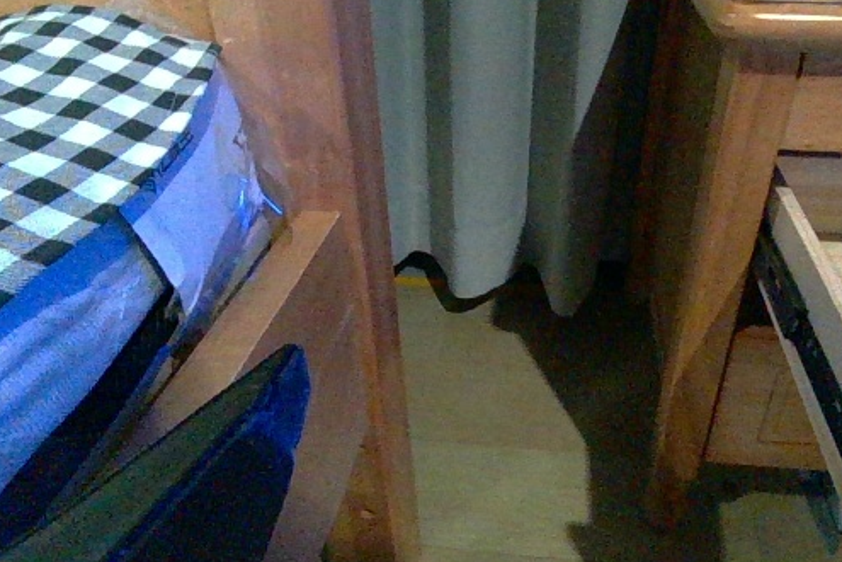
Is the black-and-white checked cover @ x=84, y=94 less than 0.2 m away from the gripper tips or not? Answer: no
